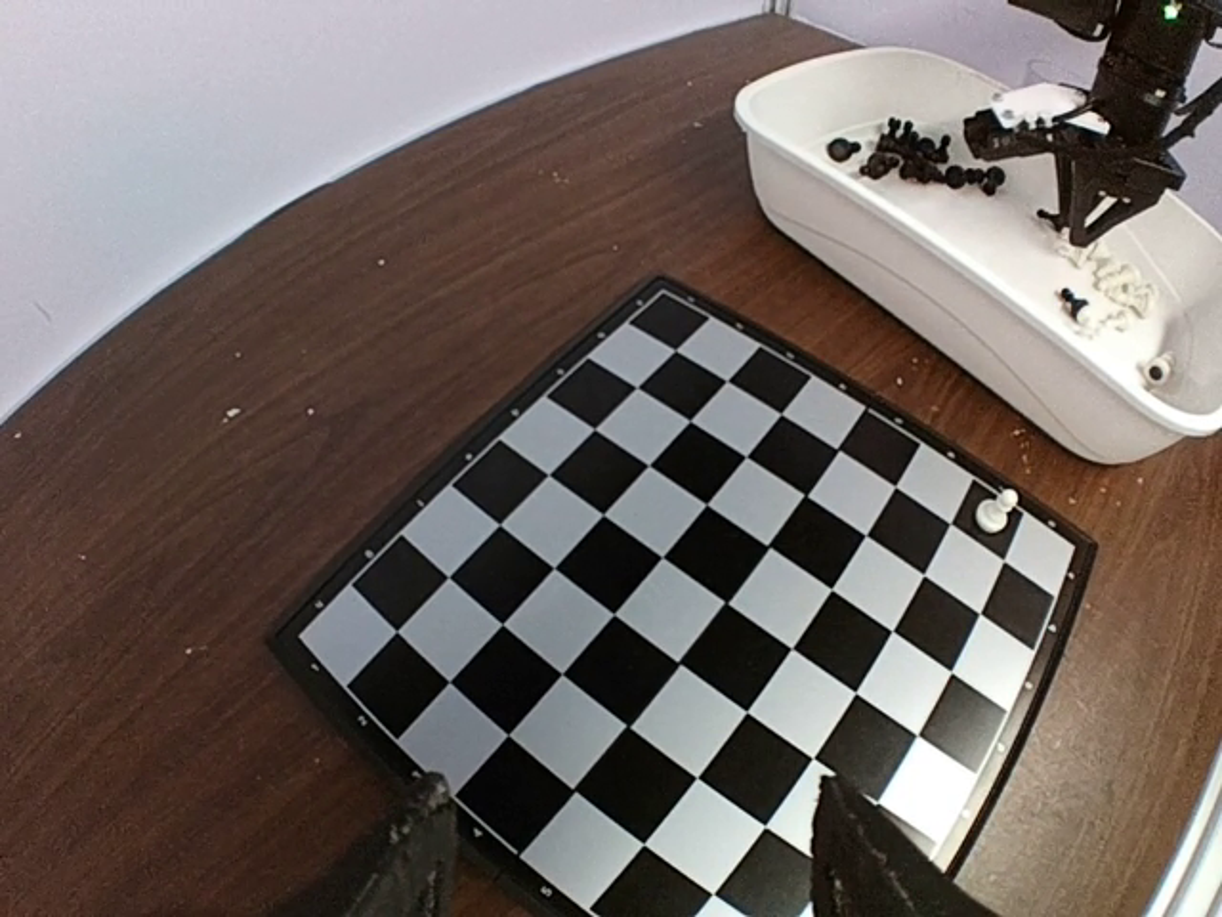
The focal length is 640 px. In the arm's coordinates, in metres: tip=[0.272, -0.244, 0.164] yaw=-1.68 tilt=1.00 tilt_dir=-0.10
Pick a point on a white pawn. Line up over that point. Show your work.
White pawn: at (995, 511)
Where the gripper would land: (637, 833)
Error right in the picture ≈ 0.167 m
Error up in the picture ≈ 0.128 m
Picture right, in the arm's axes = (cos(yaw), sin(yaw)) = (cos(-1.68), sin(-1.68)) = (-0.109, -0.994)
Picture up, in the arm's axes = (-sin(yaw), cos(yaw)) = (0.994, -0.109)
Move = error right · picture right + error up · picture up = 0.167 · (-0.109, -0.994) + 0.128 · (0.994, -0.109) = (0.109, -0.180) m
New position = tip + move = (0.272, -0.244) + (0.109, -0.180) = (0.381, -0.424) m
Length of the move = √(0.109² + (-0.180)²) = 0.210 m
Lined up before moving (within 0.02 m)? 0.210 ≥ 0.02, so no
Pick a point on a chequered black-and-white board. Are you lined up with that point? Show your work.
Chequered black-and-white board: at (697, 583)
Where the gripper would land: (637, 833)
Error right in the picture ≈ 0.024 m
Error up in the picture ≈ 0.098 m
Picture right, in the arm's axes = (cos(yaw), sin(yaw)) = (cos(-1.68), sin(-1.68)) = (-0.109, -0.994)
Picture up, in the arm's axes = (-sin(yaw), cos(yaw)) = (0.994, -0.109)
Move = error right · picture right + error up · picture up = 0.024 · (-0.109, -0.994) + 0.098 · (0.994, -0.109) = (0.095, -0.035) m
New position = tip + move = (0.272, -0.244) + (0.095, -0.035) = (0.367, -0.279) m
Length of the move = √(0.095² + (-0.035)²) = 0.101 m
Lined up (within 0.02 m)? 0.101 ≥ 0.02, so no
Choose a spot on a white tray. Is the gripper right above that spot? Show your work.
White tray: at (965, 266)
Where the gripper would land: (637, 833)
Error right in the picture ≈ 0.158 m
Error up in the picture ≈ 0.227 m
Picture right, in the arm's axes = (cos(yaw), sin(yaw)) = (cos(-1.68), sin(-1.68)) = (-0.109, -0.994)
Picture up, in the arm's axes = (-sin(yaw), cos(yaw)) = (0.994, -0.109)
Move = error right · picture right + error up · picture up = 0.158 · (-0.109, -0.994) + 0.227 · (0.994, -0.109) = (0.208, -0.182) m
New position = tip + move = (0.272, -0.244) + (0.208, -0.182) = (0.480, -0.426) m
Length of the move = √(0.208² + (-0.182)²) = 0.276 m
Lined up (within 0.02 m)? 0.276 ≥ 0.02, so no
